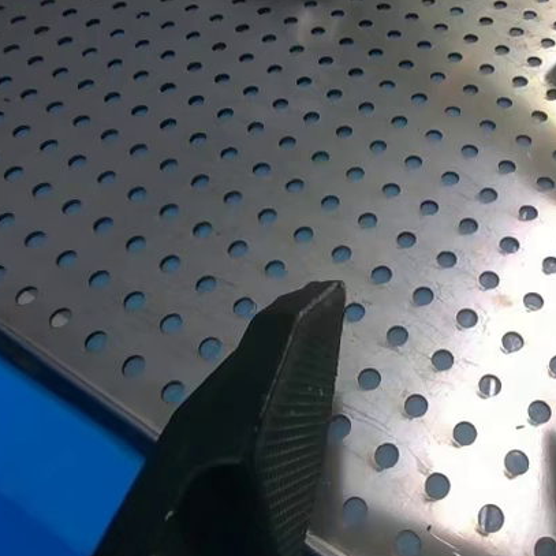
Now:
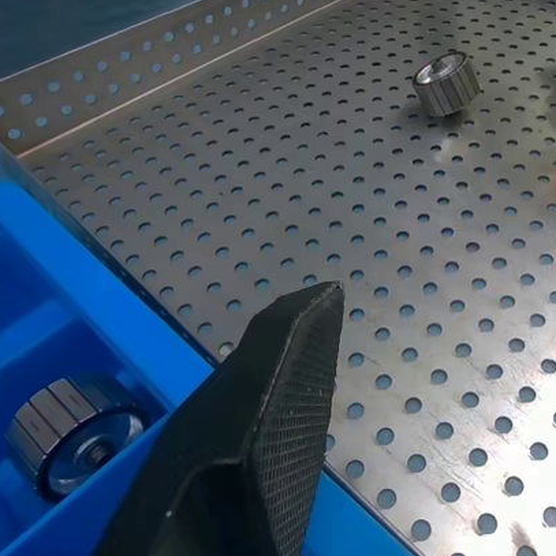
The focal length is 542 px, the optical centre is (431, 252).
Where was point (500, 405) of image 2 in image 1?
[393, 313]
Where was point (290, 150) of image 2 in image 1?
[101, 38]
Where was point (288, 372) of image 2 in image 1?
on the gripper
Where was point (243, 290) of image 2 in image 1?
[48, 218]
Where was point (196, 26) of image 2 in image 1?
out of view
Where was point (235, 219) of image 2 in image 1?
[31, 130]
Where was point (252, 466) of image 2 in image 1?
on the gripper
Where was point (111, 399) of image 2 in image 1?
out of view
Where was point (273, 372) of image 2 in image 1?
on the gripper
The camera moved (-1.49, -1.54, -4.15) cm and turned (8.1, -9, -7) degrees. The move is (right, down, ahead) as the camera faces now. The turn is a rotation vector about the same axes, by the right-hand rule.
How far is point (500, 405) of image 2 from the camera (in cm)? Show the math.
Match in image 1: (393, 313)
Lens distortion: small
Corrected for the turn = (393, 313) rotated by (-8.1, 9, 7) degrees = (466, 392)
Shift in x = 466 - 500 = -34 px
Pixels from centre = 466 - 431 = 35 px
Depth = (focal length * move right - pixels from centre * move ahead) / shift = (542 * (-1.49) - 35 * (-4.15)) / (-34) = (-807.58 - (-145.25)) / (-34) = -662.33 / (-34) = 19.5 cm
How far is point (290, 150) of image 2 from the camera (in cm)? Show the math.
Match in image 1: (101, 38)
Lens distortion: too large to triangulate
Estimated depth ~ 30.4 cm
